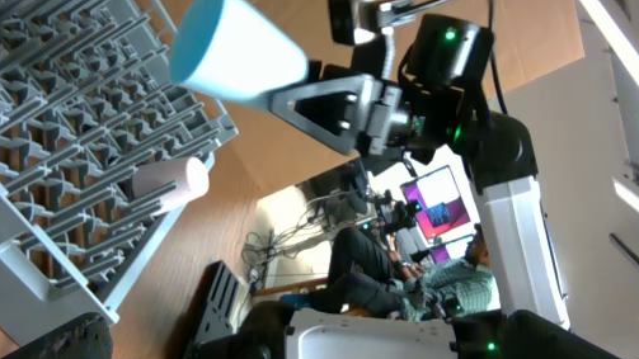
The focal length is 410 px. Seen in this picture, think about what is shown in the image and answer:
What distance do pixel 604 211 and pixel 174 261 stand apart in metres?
4.24

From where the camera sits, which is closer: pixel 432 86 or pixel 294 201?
pixel 432 86

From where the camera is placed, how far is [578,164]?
11.980 ft

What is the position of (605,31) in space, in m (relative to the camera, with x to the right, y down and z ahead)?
(1.914, -0.996, 2.817)

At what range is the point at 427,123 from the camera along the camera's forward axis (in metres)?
0.40

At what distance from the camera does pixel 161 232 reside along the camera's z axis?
1.873 ft

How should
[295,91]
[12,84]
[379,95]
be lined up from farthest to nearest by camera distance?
[12,84] > [379,95] > [295,91]

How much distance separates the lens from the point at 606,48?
10.800 ft

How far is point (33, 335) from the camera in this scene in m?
0.36

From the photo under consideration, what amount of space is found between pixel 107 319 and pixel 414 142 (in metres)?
0.32

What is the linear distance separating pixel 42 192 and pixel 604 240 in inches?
180.71

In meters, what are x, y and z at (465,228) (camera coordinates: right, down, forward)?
(1.076, 0.367, 3.072)

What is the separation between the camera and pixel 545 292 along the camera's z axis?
1.431ft

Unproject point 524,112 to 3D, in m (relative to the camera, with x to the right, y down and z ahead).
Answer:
(1.721, -0.567, 3.527)

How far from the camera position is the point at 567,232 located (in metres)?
3.90

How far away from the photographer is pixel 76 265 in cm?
45.0

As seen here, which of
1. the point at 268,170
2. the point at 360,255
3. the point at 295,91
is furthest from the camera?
the point at 360,255

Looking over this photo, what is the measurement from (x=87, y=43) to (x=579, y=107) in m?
3.83

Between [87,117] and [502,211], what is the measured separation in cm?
51.4

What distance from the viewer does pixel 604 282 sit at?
4072 mm

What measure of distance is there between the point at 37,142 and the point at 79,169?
0.05 meters

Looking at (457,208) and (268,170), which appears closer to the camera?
(268,170)
